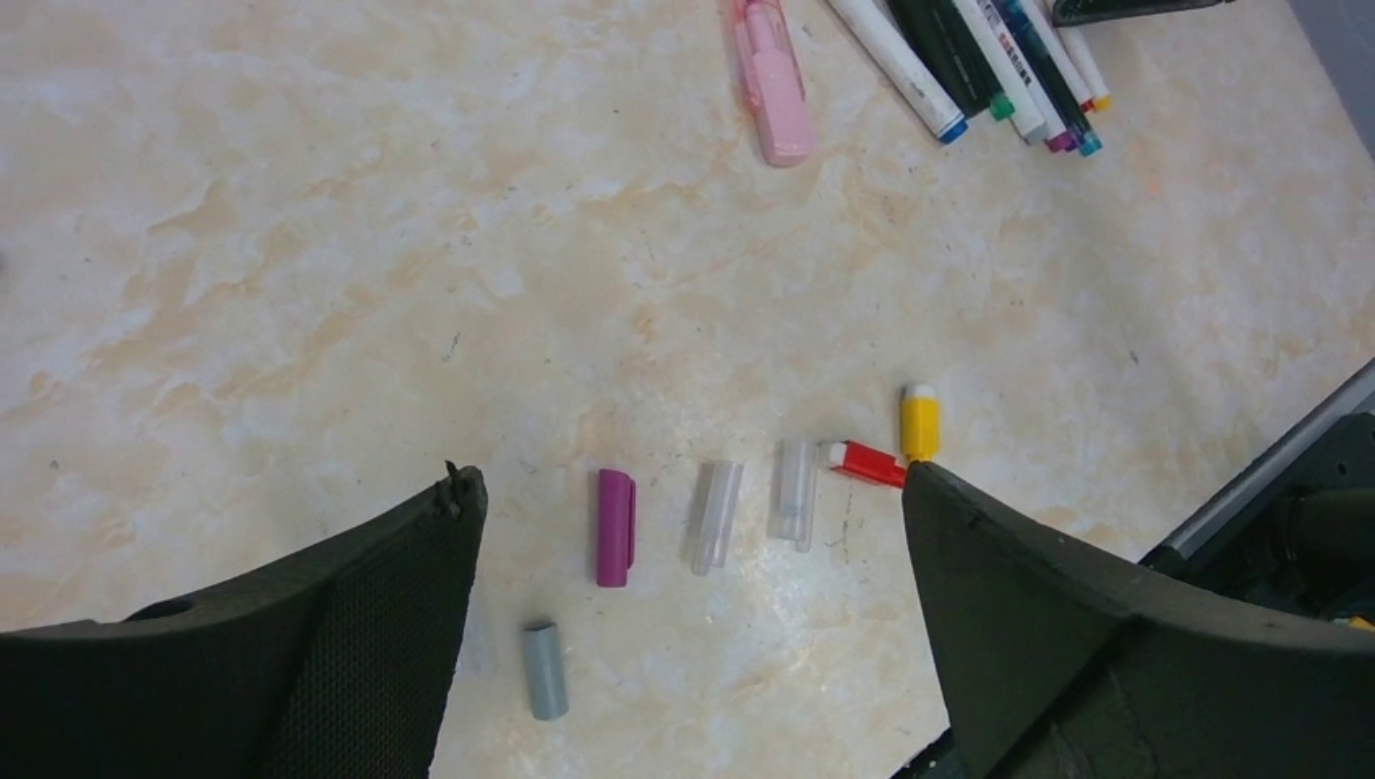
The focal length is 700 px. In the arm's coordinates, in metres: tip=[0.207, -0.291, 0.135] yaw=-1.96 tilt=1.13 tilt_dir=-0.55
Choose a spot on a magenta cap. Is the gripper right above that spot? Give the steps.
Magenta cap: at (613, 482)
Going straight down, the gripper lands at: (597, 512)
Offset right in the picture ≈ 0.006 m
Offset up in the picture ≈ 0.010 m
Picture right, in the arm's axes = (cos(yaw), sin(yaw)) = (cos(-1.96), sin(-1.96)) = (-0.379, -0.925)
Picture up, in the arm's axes = (-sin(yaw), cos(yaw)) = (0.925, -0.379)
Move = offset right × picture right + offset up × picture up = 0.006 × (-0.379, -0.925) + 0.010 × (0.925, -0.379) = (0.007, -0.009) m
Goal = tip + move = (0.207, -0.291) + (0.007, -0.009) = (0.214, -0.300) m
Length of the move = √(0.007² + (-0.009)²) = 0.011 m
Lined up (within 0.02 m)? 0.011 < 0.02, so yes
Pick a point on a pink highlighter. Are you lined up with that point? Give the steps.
Pink highlighter: at (775, 93)
Going straight down, the gripper lands at: (597, 512)
Offset right in the picture ≈ 0.069 m
Offset up in the picture ≈ 0.181 m
Picture right, in the arm's axes = (cos(yaw), sin(yaw)) = (cos(-1.96), sin(-1.96)) = (-0.379, -0.925)
Picture up, in the arm's axes = (-sin(yaw), cos(yaw)) = (0.925, -0.379)
Move = offset right × picture right + offset up × picture up = 0.069 × (-0.379, -0.925) + 0.181 × (0.925, -0.379) = (0.141, -0.132) m
Goal = tip + move = (0.207, -0.291) + (0.141, -0.132) = (0.348, -0.423) m
Length of the move = √(0.141² + (-0.132)²) = 0.193 m
Lined up (within 0.02 m)? 0.193 ≥ 0.02, so no
